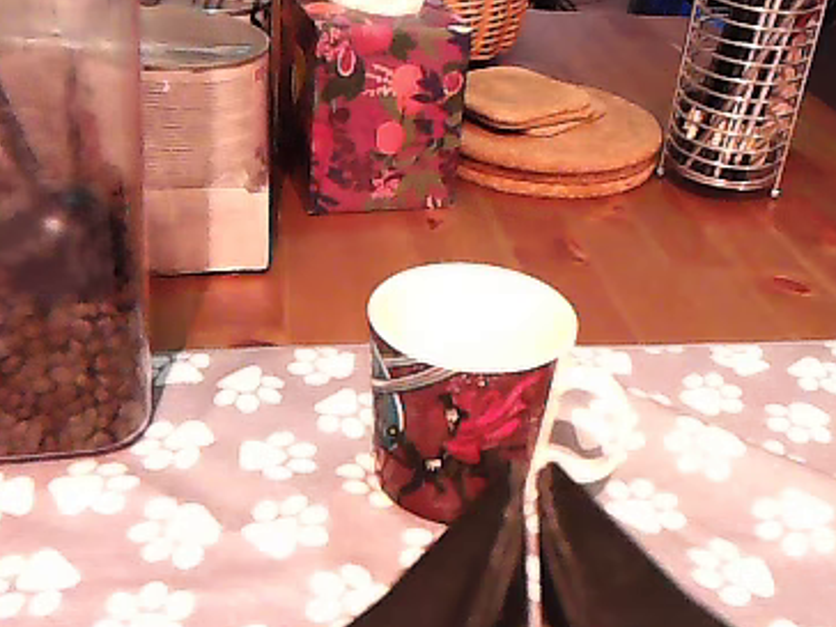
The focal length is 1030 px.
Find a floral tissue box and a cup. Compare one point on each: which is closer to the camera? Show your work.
Floral tissue box: at (370, 83), depth: about 61.9 cm
Cup: at (471, 338), depth: about 44.7 cm
Comparison: 44.7 < 61.9
Closer to the camera: cup
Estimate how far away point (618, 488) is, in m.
0.44
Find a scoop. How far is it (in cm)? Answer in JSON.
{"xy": [53, 244], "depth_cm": 36.3}
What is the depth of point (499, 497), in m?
0.12
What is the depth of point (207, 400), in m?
0.46
